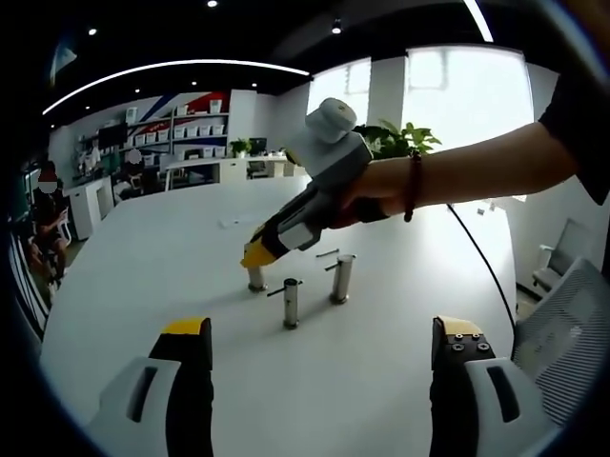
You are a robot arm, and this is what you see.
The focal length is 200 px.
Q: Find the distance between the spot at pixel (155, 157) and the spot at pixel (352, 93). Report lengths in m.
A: Around 4.511 metres.
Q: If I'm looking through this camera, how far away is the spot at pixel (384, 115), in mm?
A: Around 2518 millimetres.
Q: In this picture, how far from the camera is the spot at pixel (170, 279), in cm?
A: Around 24.7 centimetres.
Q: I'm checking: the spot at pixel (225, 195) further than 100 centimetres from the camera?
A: No.
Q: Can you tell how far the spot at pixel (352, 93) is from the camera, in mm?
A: Around 3046 millimetres.
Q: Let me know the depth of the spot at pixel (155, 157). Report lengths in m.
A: Around 3.369 metres.
